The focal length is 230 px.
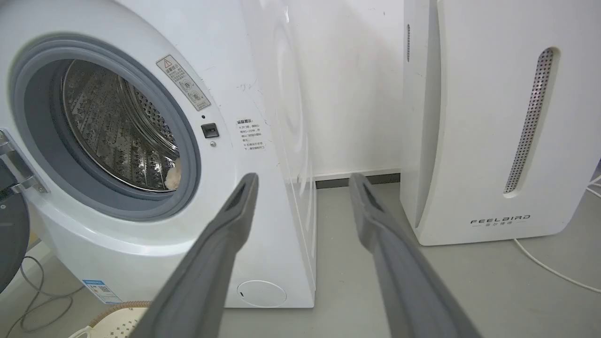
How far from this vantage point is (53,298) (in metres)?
0.71

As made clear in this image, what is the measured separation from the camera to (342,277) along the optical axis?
2.046 feet

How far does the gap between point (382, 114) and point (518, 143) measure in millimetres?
411

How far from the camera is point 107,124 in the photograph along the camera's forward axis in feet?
1.99

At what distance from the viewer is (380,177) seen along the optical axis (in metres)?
0.93

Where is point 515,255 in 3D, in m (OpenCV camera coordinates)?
(0.563, 0.232, 0.576)

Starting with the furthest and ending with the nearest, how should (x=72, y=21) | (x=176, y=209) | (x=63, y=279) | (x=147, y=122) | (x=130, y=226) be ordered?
(x=63, y=279) > (x=147, y=122) > (x=130, y=226) > (x=176, y=209) > (x=72, y=21)

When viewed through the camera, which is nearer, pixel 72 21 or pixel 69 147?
pixel 72 21

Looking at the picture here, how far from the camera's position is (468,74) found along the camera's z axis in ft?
1.33

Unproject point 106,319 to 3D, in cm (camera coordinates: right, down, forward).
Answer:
(-41.4, 32.9, 47.2)

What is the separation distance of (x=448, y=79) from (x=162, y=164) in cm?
77.6

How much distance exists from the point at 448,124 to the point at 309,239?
39.7cm

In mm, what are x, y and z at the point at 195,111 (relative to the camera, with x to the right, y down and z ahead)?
(-153, -82, 340)

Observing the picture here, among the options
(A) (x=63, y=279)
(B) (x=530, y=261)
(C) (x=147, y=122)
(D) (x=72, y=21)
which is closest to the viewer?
(D) (x=72, y=21)

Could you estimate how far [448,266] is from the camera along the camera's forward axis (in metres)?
0.59

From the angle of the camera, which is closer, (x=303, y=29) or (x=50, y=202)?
(x=50, y=202)

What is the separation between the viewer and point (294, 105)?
575 millimetres

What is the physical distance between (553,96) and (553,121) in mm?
55

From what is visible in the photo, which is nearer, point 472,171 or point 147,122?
point 472,171

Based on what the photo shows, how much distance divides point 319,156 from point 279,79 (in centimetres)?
53.0

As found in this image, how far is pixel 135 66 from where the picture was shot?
31.6 centimetres

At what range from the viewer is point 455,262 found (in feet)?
1.96

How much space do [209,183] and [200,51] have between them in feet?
0.70
